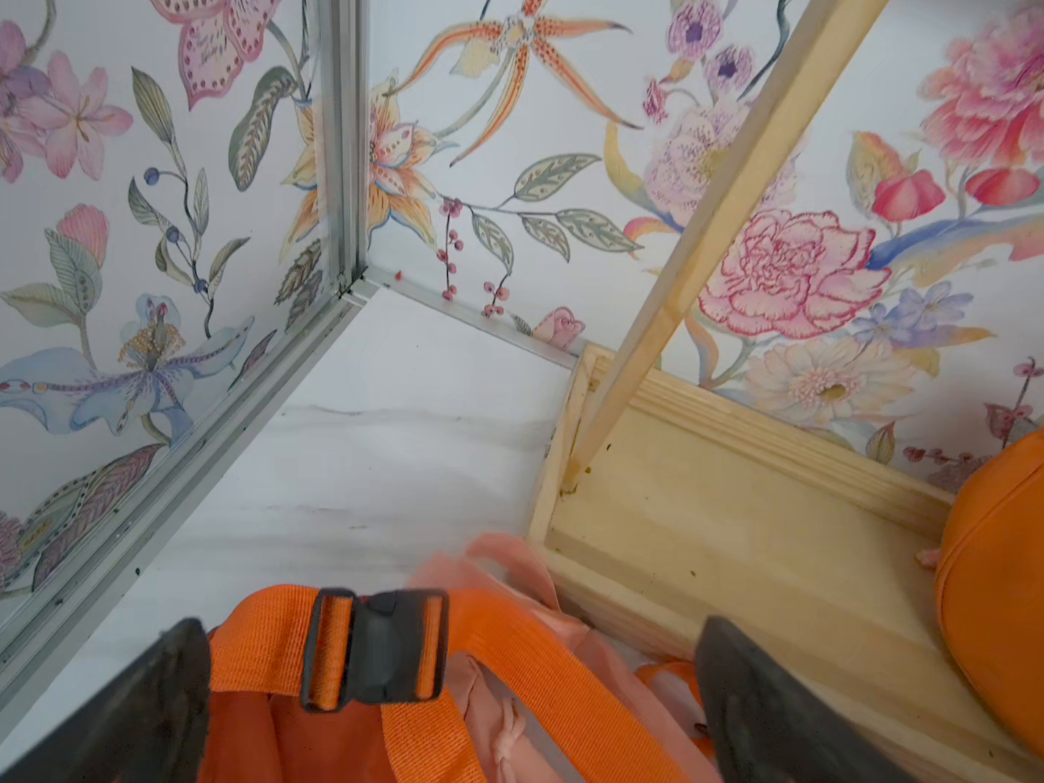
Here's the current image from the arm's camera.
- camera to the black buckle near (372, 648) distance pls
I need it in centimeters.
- 20.8 cm
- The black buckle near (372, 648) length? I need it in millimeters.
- 61 mm
